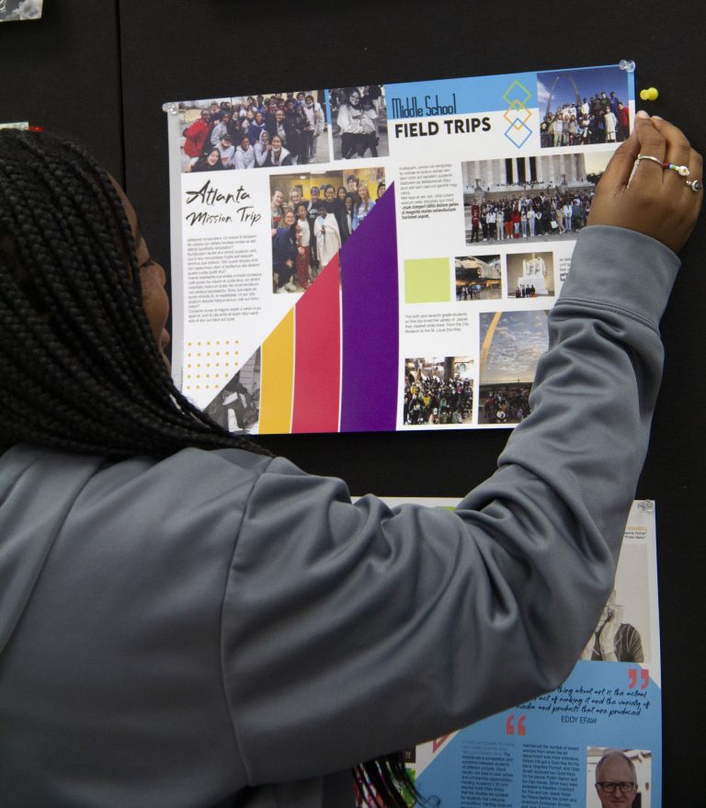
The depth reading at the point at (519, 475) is 99.7 cm.
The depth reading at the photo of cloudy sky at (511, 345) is 122.5 cm.
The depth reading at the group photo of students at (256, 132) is 128.1 cm.
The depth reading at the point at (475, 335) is 123.3 cm.
